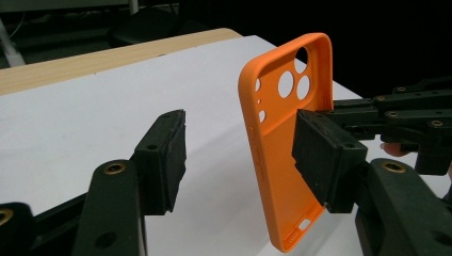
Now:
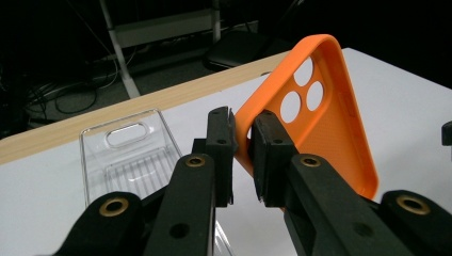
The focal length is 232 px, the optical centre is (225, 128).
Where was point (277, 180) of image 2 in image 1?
on the gripper
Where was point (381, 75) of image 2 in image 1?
hidden
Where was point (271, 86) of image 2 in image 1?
moved
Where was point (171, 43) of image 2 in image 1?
[79, 15]
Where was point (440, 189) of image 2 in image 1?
hidden
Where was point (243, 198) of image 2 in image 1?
hidden
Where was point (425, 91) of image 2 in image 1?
hidden
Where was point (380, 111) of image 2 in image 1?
hidden
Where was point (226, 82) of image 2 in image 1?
[110, 63]
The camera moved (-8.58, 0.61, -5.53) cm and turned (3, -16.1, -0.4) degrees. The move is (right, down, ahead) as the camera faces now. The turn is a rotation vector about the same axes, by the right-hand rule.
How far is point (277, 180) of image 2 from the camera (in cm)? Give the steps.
In image 1: it moves with the camera, so can't triangulate
Depth by eye: about 8.0 cm
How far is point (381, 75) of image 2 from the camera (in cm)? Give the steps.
In image 1: hidden, so can't triangulate
Depth by eye: about 50.8 cm
